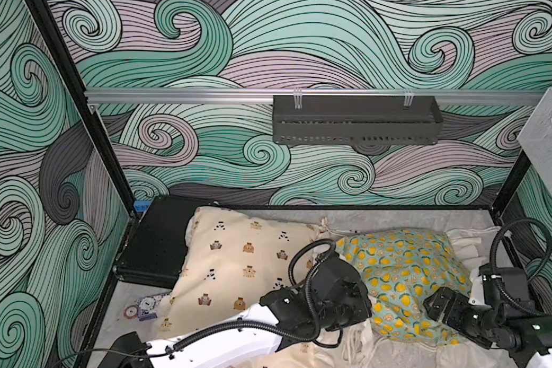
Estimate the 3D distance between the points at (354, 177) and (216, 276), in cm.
55.1
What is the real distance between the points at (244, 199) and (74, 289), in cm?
54.4
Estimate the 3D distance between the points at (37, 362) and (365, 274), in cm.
75.9
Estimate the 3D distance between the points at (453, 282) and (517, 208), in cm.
43.7
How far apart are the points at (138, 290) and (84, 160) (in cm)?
36.9
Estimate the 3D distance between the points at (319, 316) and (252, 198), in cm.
71.9
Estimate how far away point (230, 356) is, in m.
0.505
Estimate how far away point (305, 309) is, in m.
0.579
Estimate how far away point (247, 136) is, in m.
1.092
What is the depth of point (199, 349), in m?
0.478
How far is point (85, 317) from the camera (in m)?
1.019
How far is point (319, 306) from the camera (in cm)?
59.5
